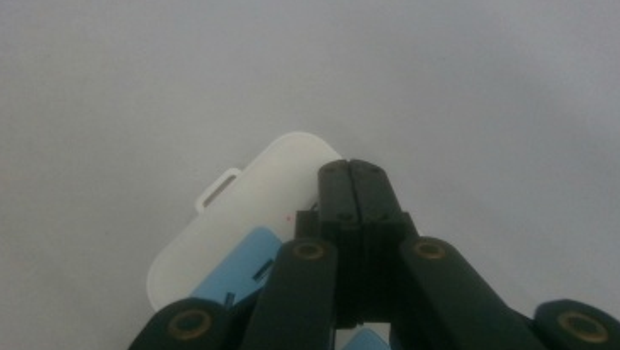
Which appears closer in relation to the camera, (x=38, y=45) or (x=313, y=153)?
(x=313, y=153)

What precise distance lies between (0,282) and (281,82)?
0.12 m

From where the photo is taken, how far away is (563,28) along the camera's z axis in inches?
6.18

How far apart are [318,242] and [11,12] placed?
6.37 inches

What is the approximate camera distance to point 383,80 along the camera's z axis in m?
0.15

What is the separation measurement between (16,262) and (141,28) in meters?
0.10

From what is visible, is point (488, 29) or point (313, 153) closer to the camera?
point (313, 153)

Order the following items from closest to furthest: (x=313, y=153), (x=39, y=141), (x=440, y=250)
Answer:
1. (x=440, y=250)
2. (x=313, y=153)
3. (x=39, y=141)

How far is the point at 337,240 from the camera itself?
7.8cm

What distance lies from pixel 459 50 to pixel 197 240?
128 mm

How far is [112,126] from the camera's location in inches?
5.63

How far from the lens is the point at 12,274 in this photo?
0.440 feet

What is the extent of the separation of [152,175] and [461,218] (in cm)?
12.1

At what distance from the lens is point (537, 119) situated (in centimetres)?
15.1

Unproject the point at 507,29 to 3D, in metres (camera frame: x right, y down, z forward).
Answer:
(0.085, -0.063, 0.156)

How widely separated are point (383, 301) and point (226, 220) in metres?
0.05

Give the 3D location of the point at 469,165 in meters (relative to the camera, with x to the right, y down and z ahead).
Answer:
(0.064, -0.004, 0.147)

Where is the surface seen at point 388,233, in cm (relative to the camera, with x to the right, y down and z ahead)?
(1.7, 1.2, 7.8)

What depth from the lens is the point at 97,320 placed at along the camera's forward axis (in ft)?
0.44

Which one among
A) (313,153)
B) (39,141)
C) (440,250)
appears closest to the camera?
(440,250)

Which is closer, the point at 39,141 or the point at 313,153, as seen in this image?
the point at 313,153

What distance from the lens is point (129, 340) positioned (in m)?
0.13

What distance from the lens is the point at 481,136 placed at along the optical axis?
14.9 centimetres
